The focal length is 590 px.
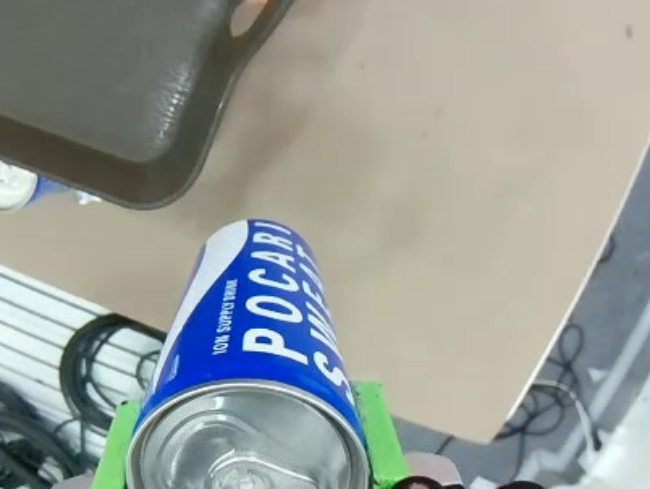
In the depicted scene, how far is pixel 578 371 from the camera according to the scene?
1684 millimetres

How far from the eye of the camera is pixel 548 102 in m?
0.522

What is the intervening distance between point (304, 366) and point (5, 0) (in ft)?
0.948

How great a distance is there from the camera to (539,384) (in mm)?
1675

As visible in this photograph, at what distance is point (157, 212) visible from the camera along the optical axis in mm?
505

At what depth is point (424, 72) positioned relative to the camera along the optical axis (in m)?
0.503

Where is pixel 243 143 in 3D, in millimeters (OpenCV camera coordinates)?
(-70, -87, 499)

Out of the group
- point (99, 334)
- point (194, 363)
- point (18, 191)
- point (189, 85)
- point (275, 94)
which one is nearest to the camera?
point (194, 363)

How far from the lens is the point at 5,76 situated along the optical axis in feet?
0.956

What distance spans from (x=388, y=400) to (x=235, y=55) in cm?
40.6

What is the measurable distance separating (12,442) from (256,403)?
72.4cm

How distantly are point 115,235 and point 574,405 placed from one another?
5.387 feet

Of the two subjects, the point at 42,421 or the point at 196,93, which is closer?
the point at 196,93

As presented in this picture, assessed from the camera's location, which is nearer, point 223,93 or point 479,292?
point 223,93

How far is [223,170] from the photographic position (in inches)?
19.83

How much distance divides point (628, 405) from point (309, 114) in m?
1.637

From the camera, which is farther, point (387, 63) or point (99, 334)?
point (99, 334)

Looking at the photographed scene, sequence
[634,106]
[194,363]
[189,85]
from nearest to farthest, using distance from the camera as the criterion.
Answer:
[194,363], [189,85], [634,106]

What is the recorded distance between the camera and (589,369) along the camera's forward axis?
1.689 metres

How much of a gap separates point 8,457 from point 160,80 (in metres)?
0.589

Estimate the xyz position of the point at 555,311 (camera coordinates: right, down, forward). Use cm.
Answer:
(24.1, 6.8, 57.9)

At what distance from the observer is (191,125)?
301 millimetres

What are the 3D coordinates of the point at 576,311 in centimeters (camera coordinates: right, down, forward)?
(74.8, 19.4, 163.2)
